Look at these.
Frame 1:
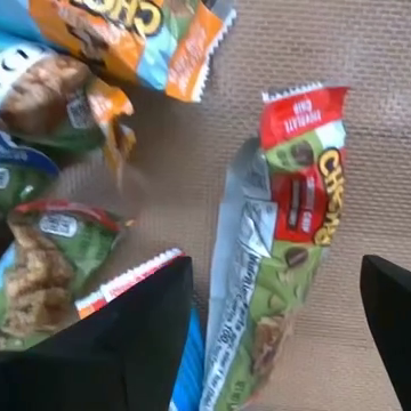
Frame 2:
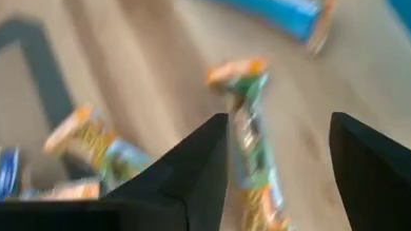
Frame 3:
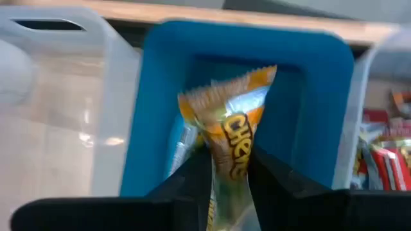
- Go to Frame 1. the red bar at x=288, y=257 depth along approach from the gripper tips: 0.009m
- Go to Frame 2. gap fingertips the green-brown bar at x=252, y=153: 0.121m
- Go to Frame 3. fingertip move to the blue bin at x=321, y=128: right: 0.061m / up: 0.001m / forward: 0.026m
